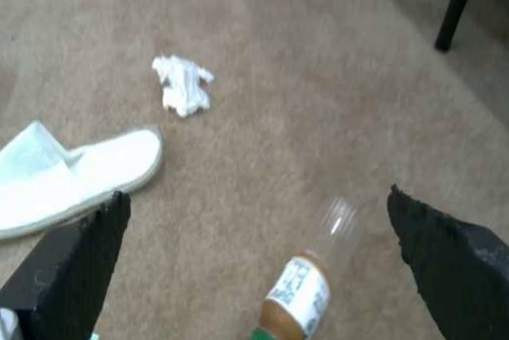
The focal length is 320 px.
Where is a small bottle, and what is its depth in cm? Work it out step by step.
Pixel: (294, 305)
Edges: (279, 277), (327, 302)
Size in the image = √((327 − 279)² + (302 − 277)²) = 54 px
Actual size ≈ 5.1 cm
Distance = focal length × actual size ÷ size in the image = 320 × 5.1 ÷ 54 = 30.2 cm
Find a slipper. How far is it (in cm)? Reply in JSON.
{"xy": [37, 184], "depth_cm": 41.8}
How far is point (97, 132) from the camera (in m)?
0.513
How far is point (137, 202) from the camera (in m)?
0.436
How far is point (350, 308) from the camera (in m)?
0.351
